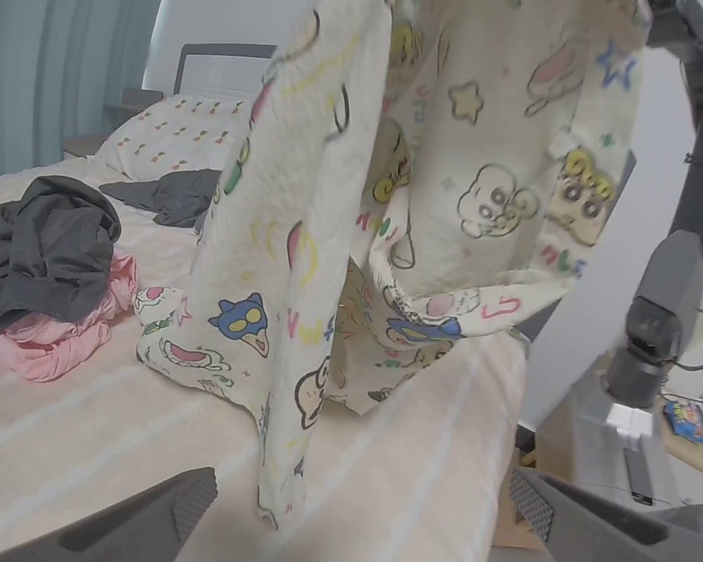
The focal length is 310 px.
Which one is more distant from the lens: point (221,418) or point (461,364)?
point (461,364)

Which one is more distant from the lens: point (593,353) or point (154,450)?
point (593,353)

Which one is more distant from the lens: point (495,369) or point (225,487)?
point (495,369)

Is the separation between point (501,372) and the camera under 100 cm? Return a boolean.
true

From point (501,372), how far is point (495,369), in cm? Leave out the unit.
1.1

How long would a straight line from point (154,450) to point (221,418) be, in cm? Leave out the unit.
7.3

